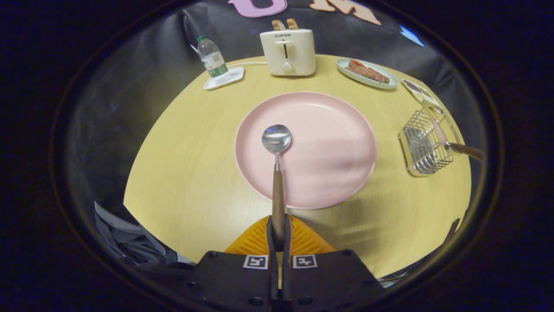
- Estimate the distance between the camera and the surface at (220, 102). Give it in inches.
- 12.3 inches
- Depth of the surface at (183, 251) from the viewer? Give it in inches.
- 6.0 inches
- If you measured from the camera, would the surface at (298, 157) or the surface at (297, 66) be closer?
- the surface at (298, 157)
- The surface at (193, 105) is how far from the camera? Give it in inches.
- 13.3 inches
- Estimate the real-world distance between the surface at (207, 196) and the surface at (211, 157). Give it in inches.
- 3.2 inches
